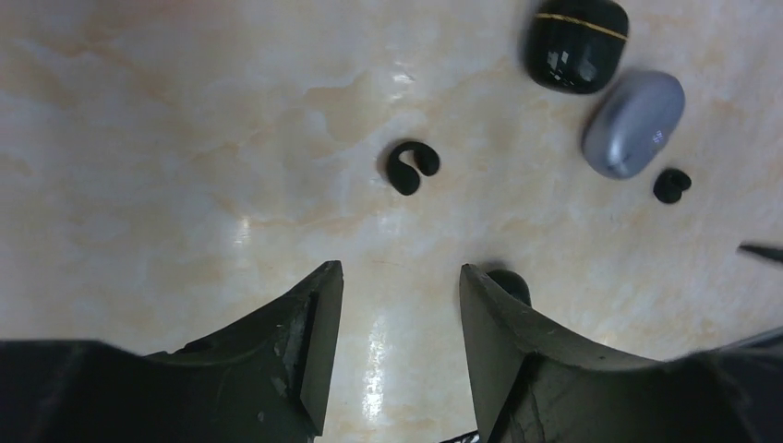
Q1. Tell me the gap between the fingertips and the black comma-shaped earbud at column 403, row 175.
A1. approx 2.2 inches

